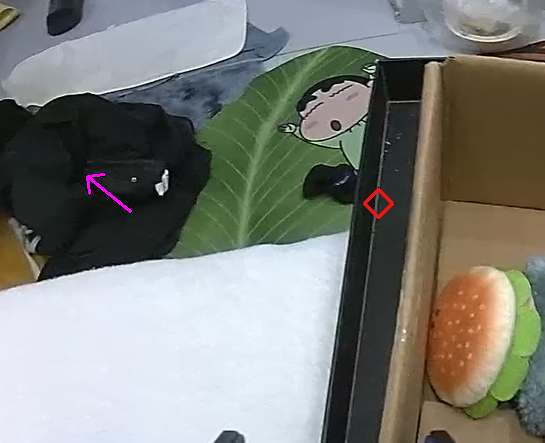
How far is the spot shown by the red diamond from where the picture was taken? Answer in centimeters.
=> The spot shown by the red diamond is at a depth of 29.9 cm.
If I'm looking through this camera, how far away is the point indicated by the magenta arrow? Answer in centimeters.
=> The distance between the lens and the point indicated by the magenta arrow is 86.4 cm.
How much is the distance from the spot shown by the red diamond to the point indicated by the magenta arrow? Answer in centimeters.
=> Going straight from the spot shown by the red diamond to the point indicated by the magenta arrow covers 66.9 cm.
